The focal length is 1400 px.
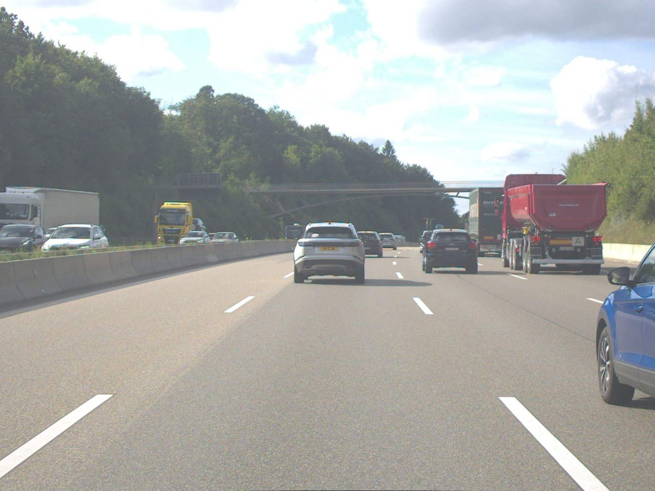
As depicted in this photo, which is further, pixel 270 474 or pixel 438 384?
pixel 438 384

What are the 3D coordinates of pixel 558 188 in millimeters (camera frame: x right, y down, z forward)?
(7494, -1860, 45479)

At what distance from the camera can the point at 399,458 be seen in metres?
9.30

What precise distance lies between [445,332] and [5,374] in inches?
296

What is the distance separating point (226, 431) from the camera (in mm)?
10362

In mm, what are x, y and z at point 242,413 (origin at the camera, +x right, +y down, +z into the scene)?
(-692, 1359, 11418)

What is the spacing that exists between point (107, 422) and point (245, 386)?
2.76 metres

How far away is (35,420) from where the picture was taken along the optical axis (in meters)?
10.9

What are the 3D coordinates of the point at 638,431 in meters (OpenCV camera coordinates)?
(2.35, 1.39, 10.56)

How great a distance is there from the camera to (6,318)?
22635mm

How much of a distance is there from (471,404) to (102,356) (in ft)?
18.9

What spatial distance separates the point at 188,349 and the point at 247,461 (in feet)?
26.8

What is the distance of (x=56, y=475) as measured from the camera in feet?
27.4

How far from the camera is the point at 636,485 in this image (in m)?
8.29

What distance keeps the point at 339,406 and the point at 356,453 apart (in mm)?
2356

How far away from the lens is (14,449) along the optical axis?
31.5 feet

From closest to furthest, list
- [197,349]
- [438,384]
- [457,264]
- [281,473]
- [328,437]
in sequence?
[281,473] < [328,437] < [438,384] < [197,349] < [457,264]

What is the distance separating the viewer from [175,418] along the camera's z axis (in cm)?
1112

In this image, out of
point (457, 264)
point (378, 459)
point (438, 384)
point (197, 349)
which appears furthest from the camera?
point (457, 264)

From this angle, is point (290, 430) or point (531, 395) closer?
point (290, 430)

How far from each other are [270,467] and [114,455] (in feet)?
3.61

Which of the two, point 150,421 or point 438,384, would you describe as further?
point 438,384

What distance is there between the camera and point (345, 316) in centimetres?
2375
